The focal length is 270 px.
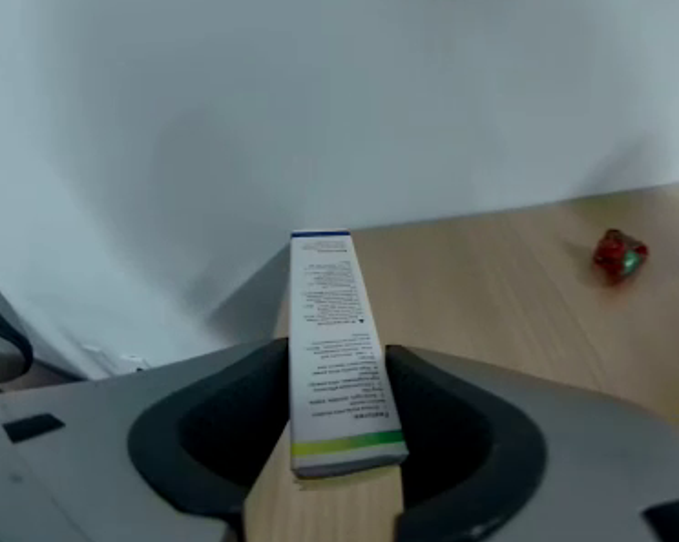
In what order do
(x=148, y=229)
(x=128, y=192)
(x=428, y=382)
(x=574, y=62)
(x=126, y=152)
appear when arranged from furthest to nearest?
(x=148, y=229)
(x=128, y=192)
(x=126, y=152)
(x=574, y=62)
(x=428, y=382)

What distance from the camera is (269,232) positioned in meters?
0.313

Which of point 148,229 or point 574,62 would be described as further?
point 148,229

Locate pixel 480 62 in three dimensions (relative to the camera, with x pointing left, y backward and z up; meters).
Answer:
(-0.122, -0.172, 0.172)

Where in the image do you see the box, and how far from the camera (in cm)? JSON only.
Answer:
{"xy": [340, 356], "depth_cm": 9.9}

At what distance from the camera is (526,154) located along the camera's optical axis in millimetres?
221

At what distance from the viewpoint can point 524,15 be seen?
13.7 centimetres

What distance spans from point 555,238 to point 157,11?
1.417 ft

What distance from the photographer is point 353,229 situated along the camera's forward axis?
0.966 feet

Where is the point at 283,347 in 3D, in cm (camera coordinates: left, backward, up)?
(2.0, -10.2, -2.9)

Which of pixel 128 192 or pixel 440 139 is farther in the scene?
pixel 128 192

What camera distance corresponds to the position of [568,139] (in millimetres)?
204

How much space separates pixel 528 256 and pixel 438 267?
0.082 meters

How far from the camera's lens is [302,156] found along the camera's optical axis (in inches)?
9.68

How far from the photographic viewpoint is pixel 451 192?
0.259 meters

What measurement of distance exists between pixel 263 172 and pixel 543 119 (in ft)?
0.940

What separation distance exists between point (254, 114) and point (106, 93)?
0.596ft

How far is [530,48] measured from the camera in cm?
15.5
